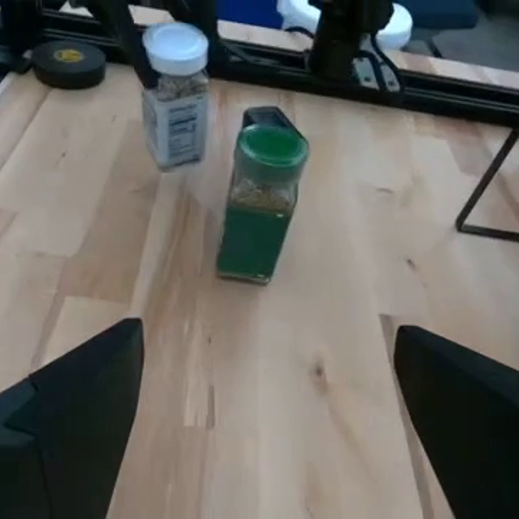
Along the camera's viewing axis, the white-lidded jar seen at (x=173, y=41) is 12.4 inches out.
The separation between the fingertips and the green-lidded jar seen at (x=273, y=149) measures 7.4 inches.
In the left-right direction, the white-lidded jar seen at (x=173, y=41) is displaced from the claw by 1.9 inches to the left.
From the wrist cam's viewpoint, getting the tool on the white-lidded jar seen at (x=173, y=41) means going up.
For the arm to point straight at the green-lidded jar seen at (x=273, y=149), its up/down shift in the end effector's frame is 0.8 inches up.
